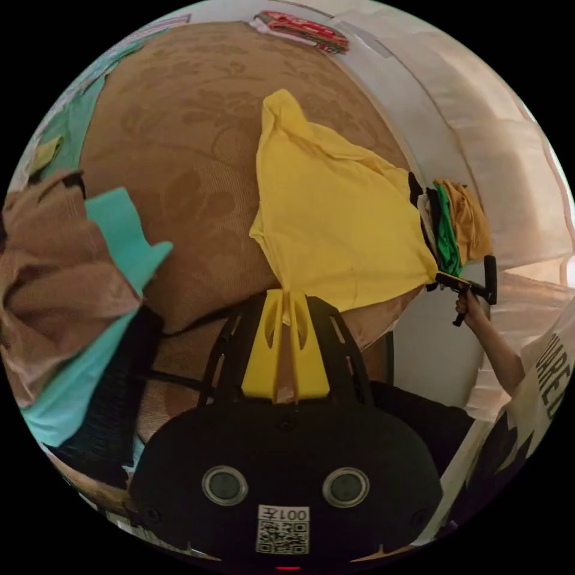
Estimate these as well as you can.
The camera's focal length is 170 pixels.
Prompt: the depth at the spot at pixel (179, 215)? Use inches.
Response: 5.8

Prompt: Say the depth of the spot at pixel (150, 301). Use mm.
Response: 138

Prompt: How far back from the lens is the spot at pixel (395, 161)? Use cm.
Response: 36.2

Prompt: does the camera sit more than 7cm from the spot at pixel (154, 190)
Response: Yes

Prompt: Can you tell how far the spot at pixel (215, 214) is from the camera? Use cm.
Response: 16.7

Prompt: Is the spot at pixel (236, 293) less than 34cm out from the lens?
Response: Yes

